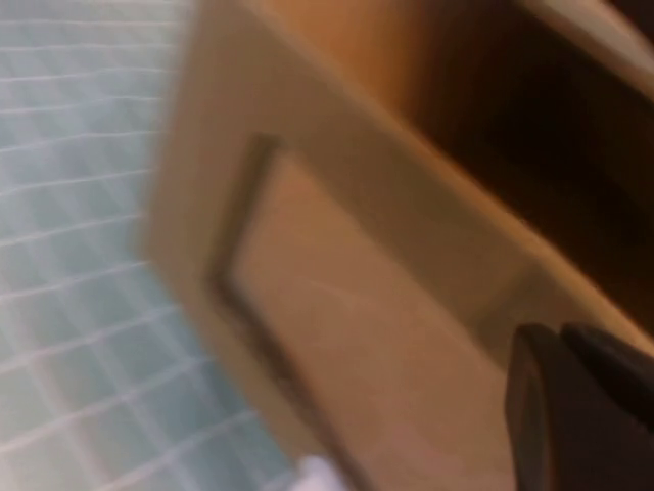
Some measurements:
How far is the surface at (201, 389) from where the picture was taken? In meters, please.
0.392 m
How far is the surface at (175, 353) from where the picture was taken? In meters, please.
0.403 m
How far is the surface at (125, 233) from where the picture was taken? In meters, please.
0.464 m
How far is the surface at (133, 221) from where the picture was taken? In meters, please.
0.477 m
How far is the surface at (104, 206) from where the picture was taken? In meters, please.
0.478 m
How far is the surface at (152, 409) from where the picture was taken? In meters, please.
0.369 m
